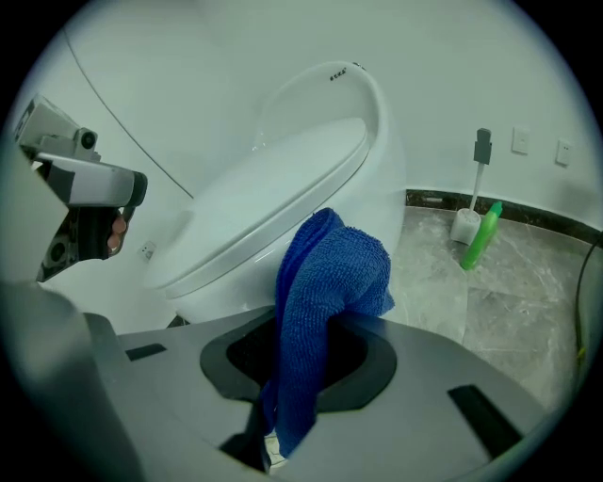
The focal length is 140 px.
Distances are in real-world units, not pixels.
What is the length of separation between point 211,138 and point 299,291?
0.908m

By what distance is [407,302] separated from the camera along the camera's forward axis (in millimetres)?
381

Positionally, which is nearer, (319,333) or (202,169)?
(319,333)

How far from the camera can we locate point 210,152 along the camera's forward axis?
0.610 m

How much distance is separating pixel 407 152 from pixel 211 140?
95.7 centimetres

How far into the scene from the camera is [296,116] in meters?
0.618

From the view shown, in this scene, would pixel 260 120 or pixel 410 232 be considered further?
pixel 260 120

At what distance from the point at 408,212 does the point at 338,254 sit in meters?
0.723

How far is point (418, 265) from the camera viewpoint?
0.431 m

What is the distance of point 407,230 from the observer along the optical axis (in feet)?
1.771

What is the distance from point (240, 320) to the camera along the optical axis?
0.243 ft

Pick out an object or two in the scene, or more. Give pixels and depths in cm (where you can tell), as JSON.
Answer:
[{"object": "green bottle", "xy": [480, 235]}, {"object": "cloth", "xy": [325, 283], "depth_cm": 8.0}]

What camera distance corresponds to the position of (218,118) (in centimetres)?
58.7

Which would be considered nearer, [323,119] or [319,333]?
[319,333]

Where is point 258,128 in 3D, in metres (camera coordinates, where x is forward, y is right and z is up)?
(0.773, -0.284, 0.723)

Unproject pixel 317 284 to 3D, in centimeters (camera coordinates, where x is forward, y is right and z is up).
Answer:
(8.0, 0.9, -2.7)

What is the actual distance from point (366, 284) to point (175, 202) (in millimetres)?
809

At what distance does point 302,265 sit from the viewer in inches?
3.61
